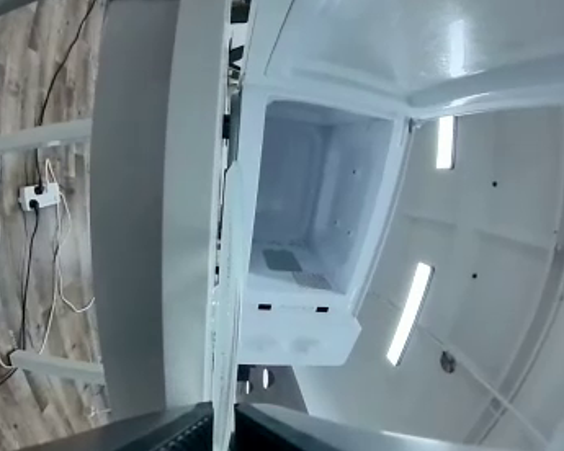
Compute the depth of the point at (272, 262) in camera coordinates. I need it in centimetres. That's 49 cm.
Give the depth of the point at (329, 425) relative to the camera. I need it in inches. It's about 3 in away.
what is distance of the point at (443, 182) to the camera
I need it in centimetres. Close to 344 cm.
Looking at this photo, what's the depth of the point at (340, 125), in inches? It's roughly 19 in from the lens.
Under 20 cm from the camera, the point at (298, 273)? no
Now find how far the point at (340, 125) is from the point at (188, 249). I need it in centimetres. Close to 47 cm.
